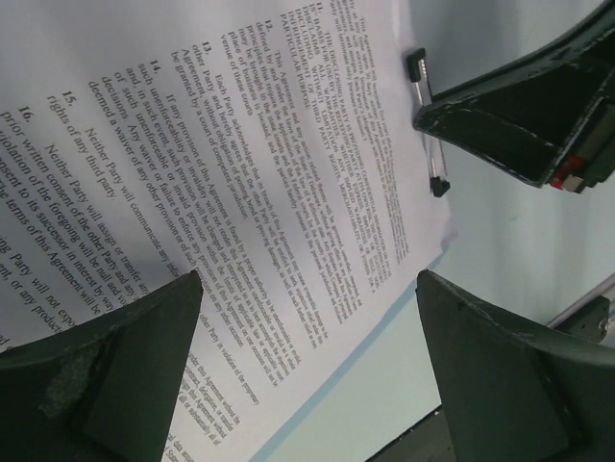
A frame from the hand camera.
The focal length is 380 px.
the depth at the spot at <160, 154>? roughly 187 millimetres
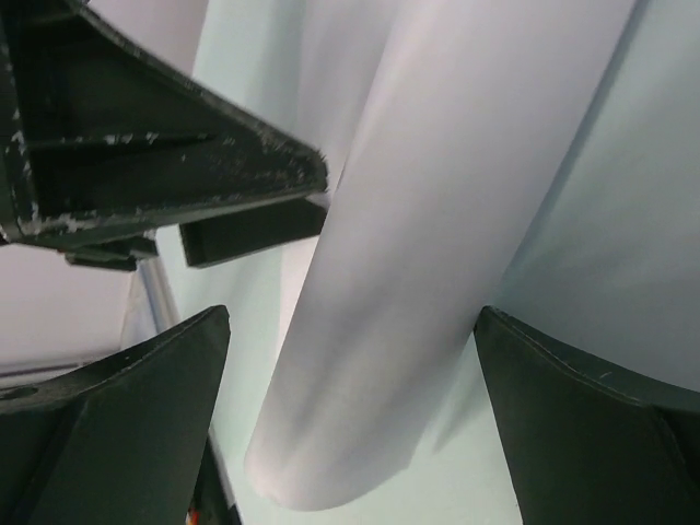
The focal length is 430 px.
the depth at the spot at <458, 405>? roughly 167 millimetres
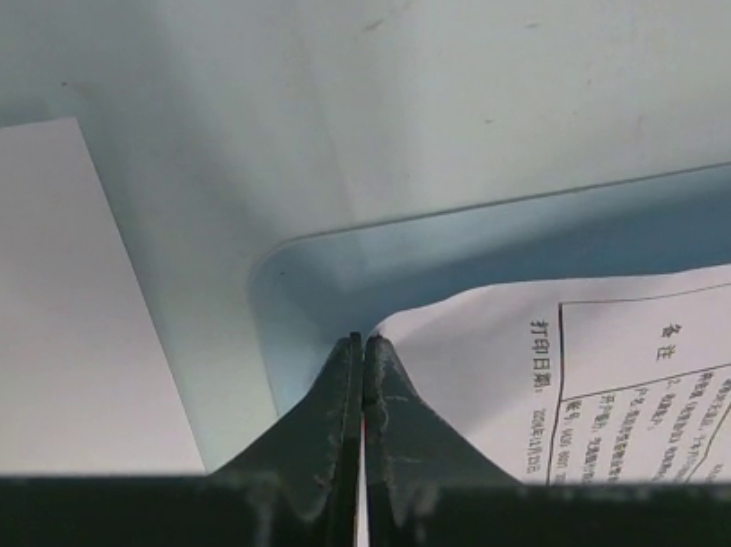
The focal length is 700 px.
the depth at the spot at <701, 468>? roughly 201 millimetres
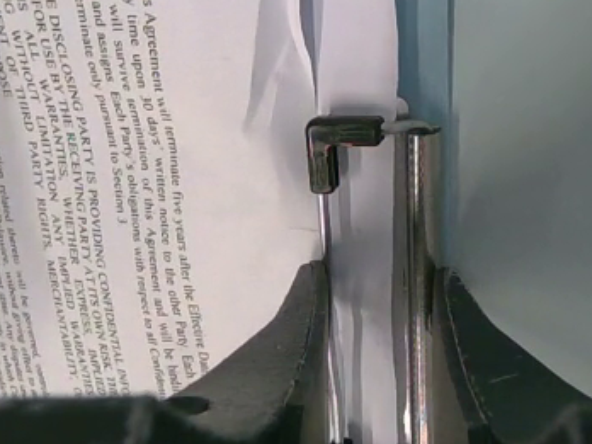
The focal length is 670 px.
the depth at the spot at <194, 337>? roughly 172 millimetres
